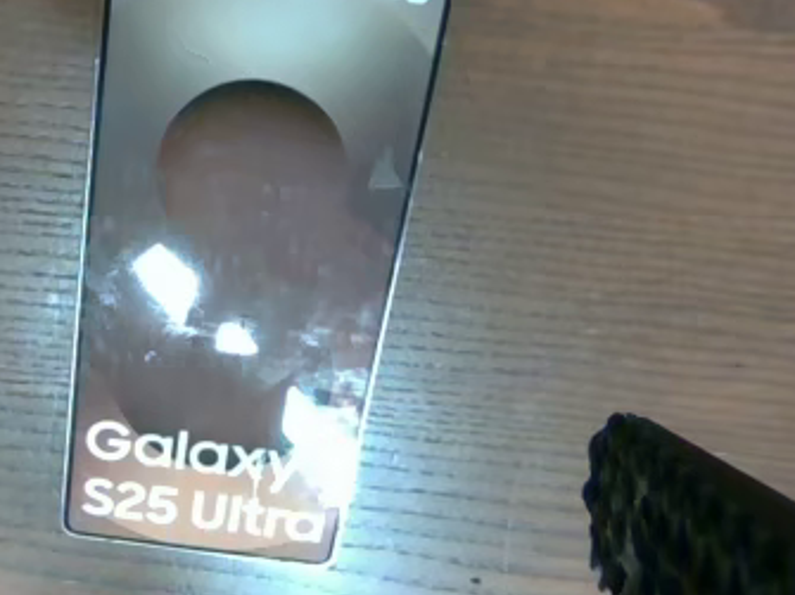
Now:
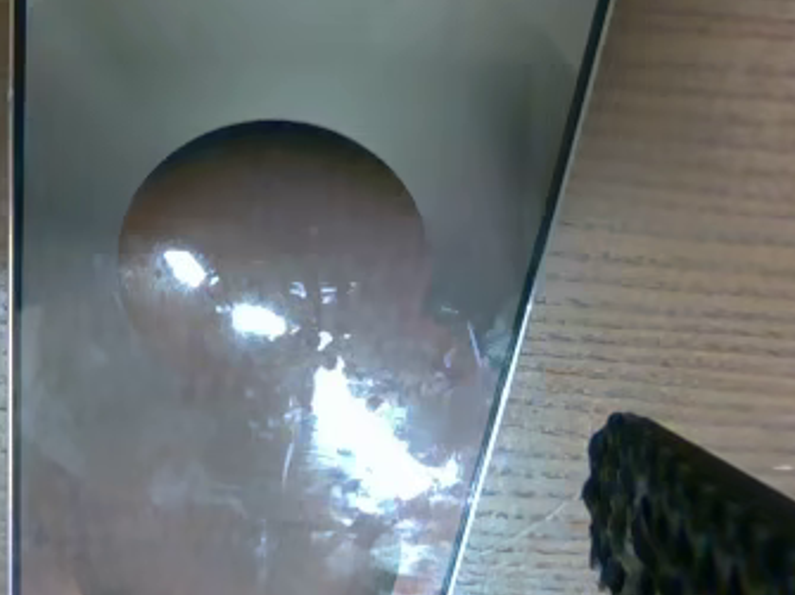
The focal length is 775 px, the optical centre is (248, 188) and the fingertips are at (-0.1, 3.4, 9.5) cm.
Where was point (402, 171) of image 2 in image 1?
[331, 114]
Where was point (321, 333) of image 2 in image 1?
[280, 219]
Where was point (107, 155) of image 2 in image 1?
[153, 98]
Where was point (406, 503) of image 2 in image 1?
[336, 340]
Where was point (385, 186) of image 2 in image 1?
[322, 121]
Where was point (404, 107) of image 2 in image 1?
[333, 74]
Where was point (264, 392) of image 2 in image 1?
[245, 259]
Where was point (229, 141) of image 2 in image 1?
[227, 90]
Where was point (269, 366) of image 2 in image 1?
[249, 241]
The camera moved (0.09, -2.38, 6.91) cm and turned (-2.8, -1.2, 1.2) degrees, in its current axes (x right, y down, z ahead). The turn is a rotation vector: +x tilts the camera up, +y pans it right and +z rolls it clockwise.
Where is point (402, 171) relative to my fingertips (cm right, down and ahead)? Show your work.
Match in image 1: (331, 114)
Lens distortion: small
With the camera's turn undone = (331, 114) rotated by (2.8, 1.2, -1.2) degrees = (346, 73)
Parallax in y = 73 - 171 = -98 px
Pixels from centre = 73 - 188 = -115 px
Depth = (focal length * move down - pixels from centre * move ahead) / parallax = (775 * (-2.38) - (-115) * 6.91) / (-98) = (-1844.5 - (-794.65)) / (-98) = -1049.85 / (-98) = 10.7 cm
Right of the camera = (x - centre x) * depth / focal length = (402 - 248) * 10.7 / 775 = 2.1 cm
Down from the camera = (y - centre y) * depth / focal length = (171 - 188) * 10.7 / 775 = -0.2 cm
Offset = (right, down, depth) - fingertips = (2.1, -0.2, 10.7) - (-0.1, 3.4, 9.5) = (2.2, -3.6, 1.2) cm
Would closing now pinch that exact spot? no
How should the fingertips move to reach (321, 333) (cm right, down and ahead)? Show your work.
Match in image 1: (280, 219)
Lens distortion: small
With the camera's turn undone = (280, 219) rotated by (2.8, 1.2, -1.2) degrees = (296, 180)
Parallax in y = 180 - 333 = -153 px
Pixels from centre = 180 - 188 = -8 px
Depth = (focal length * move down - pixels from centre * move ahead) / parallax = (775 * (-2.38) - (-8) * 6.91) / (-153) = (-1844.5 - (-55.28)) / (-153) = -1789.22 / (-153) = 11.7 cm
Right of the camera = (x - centre x) * depth / focal length = (321 - 248) * 11.7 / 775 = 1.1 cm
Down from the camera = (y - centre y) * depth / focal length = (333 - 188) * 11.7 / 775 = 2.2 cm
Offset = (right, down, depth) - fingertips = (1.1, 2.2, 11.7) - (-0.1, 3.4, 9.5) = (1.2, -1.2, 2.2) cm
Would closing now pinch that exact spot? no
